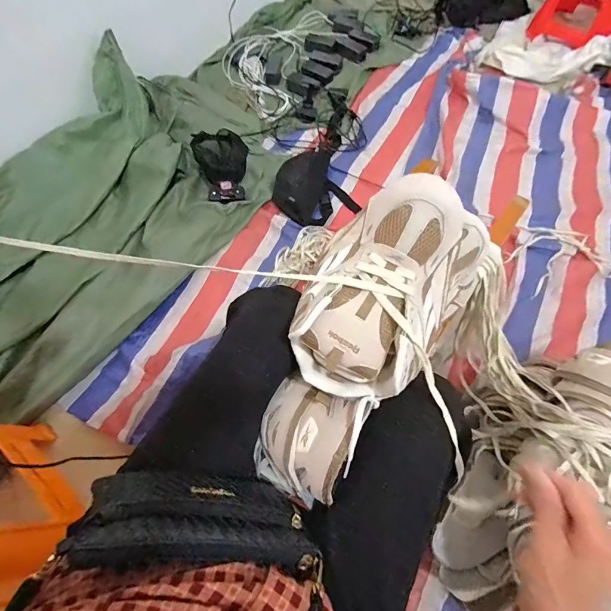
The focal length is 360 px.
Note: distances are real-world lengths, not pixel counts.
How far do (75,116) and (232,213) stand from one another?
2.088ft

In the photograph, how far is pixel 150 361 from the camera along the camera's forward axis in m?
0.910

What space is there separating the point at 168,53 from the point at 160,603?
1.587 m

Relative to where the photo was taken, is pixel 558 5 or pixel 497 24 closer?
pixel 558 5

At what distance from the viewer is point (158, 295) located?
939 mm

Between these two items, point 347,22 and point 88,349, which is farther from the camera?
point 347,22

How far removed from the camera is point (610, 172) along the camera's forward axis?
1.104 metres

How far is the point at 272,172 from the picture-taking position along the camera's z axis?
3.713 ft

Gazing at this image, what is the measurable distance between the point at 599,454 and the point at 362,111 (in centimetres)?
118.7

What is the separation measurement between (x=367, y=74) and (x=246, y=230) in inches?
32.25

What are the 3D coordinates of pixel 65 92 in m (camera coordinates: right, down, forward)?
(-0.715, -0.633, 1.066)

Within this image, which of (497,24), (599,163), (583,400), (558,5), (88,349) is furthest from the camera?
(497,24)

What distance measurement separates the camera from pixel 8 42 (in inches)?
31.42

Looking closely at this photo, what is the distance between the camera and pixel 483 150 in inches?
46.61

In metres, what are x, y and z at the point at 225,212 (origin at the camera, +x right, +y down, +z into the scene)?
(-0.239, -0.278, 1.073)

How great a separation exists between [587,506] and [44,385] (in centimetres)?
100.4

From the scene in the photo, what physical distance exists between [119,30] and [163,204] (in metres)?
0.539

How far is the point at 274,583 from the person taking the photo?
29.7 centimetres

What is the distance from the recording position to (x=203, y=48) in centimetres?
141.7

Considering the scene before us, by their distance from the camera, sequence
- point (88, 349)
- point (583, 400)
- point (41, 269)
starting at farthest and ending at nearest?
point (41, 269) → point (88, 349) → point (583, 400)

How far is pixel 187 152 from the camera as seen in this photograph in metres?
1.105

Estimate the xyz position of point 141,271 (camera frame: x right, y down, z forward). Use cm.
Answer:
(-44.7, -9.2, 97.7)
